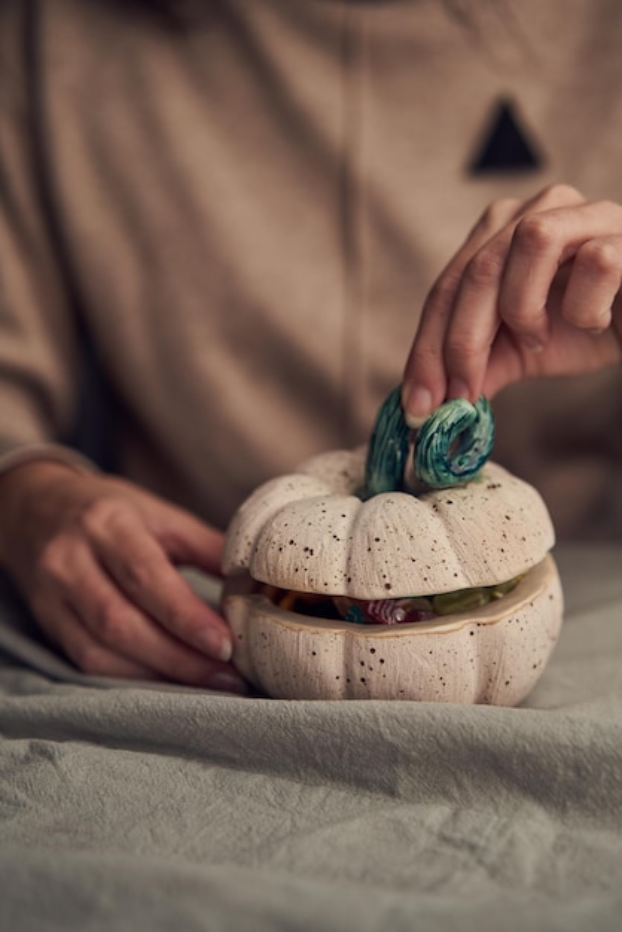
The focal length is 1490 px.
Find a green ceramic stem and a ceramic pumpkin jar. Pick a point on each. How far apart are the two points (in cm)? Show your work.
Green ceramic stem: at (432, 447), depth ≈ 56.6 cm
Ceramic pumpkin jar: at (395, 570), depth ≈ 53.5 cm
Difference across the image ≈ 4.8 cm
Depth difference = 56.6 - 53.5 = 3.1 cm
Total distance = √(difference across the image² + depth difference²) = √(4.8² + 3.1²) = 5.7 cm
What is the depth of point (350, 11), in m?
0.831
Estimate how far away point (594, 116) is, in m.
0.825
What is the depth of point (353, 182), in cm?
84.6
